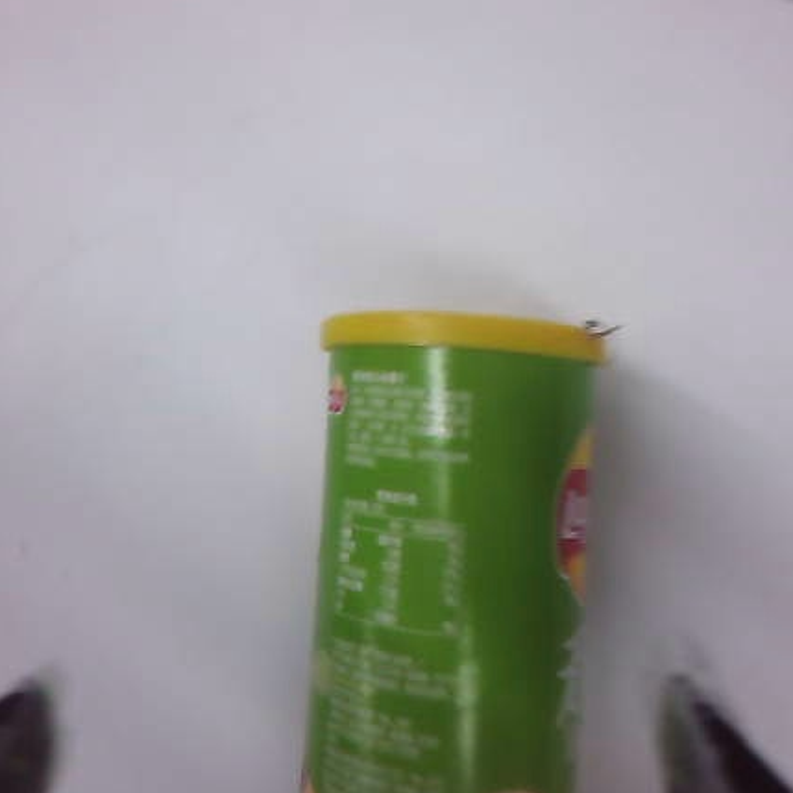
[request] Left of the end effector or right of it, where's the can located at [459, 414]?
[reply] Right!
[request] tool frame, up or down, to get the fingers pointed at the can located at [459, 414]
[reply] The gripper should go down.
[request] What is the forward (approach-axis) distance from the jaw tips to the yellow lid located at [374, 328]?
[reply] Approx. 10.7 centimeters.
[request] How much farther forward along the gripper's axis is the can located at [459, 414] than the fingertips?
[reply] 8.8 centimeters from the fingertips.
